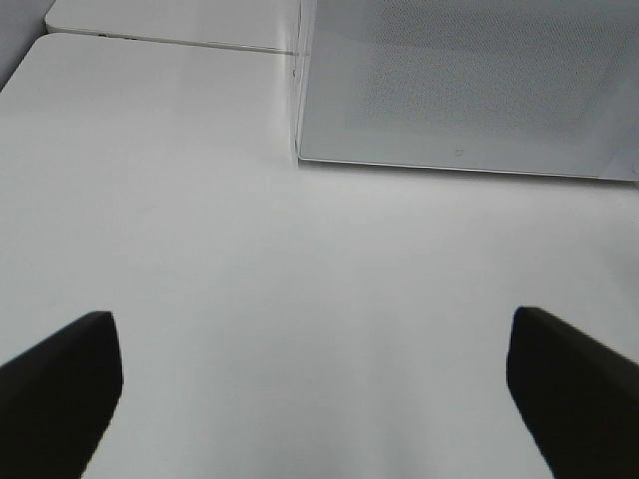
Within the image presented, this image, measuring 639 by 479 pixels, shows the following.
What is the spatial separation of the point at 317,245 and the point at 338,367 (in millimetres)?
119

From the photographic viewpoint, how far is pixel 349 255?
0.450 metres

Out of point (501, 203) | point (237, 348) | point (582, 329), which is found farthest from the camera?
point (501, 203)

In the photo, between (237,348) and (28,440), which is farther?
(237,348)

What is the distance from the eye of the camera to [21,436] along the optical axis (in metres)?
0.082

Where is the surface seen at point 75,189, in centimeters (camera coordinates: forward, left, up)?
(47.6, 23.2, 2.7)

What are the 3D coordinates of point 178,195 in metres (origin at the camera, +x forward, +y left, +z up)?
(0.482, 0.136, 0.022)

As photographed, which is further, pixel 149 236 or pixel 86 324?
pixel 149 236

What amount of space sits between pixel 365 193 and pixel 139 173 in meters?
0.230

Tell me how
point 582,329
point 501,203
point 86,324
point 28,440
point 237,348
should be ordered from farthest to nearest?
1. point 501,203
2. point 582,329
3. point 237,348
4. point 86,324
5. point 28,440

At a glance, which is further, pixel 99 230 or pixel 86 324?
pixel 99 230

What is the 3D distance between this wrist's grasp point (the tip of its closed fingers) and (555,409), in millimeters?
53

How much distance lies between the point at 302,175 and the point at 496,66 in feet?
0.691

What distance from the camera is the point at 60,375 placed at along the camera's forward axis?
0.308ft

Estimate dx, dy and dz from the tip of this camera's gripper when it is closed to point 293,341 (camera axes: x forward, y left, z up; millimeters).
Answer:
(267, 19, -66)

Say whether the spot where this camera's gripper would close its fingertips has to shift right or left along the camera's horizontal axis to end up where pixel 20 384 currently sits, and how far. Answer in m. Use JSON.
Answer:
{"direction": "left", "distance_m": 0.050}

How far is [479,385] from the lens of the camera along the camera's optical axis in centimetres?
37.7

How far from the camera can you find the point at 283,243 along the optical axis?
45.2 centimetres

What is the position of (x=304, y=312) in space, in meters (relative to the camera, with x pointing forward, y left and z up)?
(0.407, 0.011, -0.079)

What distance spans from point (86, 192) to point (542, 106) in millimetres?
443

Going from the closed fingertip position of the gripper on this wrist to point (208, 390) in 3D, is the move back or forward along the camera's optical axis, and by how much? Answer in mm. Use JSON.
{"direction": "forward", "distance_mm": 236}

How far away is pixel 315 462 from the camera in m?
0.330

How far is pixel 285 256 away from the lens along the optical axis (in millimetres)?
443

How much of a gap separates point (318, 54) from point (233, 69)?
24.4cm

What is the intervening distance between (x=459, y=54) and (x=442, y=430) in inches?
12.02

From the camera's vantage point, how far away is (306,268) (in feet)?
1.430

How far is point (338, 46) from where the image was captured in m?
0.419
